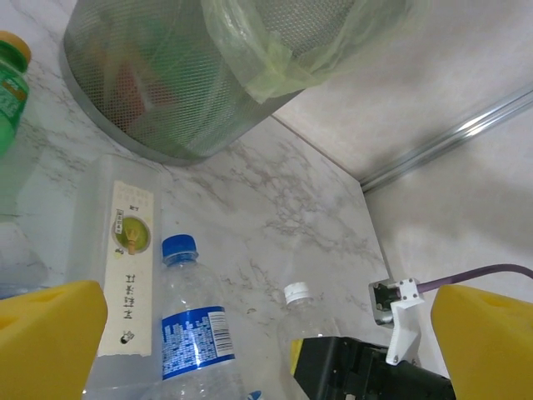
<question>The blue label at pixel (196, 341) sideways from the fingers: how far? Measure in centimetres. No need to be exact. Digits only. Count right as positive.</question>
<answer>-5</answer>
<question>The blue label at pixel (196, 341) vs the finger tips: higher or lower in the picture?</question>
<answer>lower</answer>
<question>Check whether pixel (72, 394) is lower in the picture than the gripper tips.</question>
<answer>yes</answer>
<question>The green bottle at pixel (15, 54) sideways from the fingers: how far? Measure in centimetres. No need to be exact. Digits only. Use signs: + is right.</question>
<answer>-20</answer>
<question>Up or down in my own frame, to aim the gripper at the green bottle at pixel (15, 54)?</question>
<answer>up</answer>
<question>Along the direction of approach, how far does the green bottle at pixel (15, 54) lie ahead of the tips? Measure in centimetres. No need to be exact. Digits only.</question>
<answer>20</answer>
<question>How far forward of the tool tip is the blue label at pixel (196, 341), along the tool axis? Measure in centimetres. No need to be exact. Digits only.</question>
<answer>9</answer>
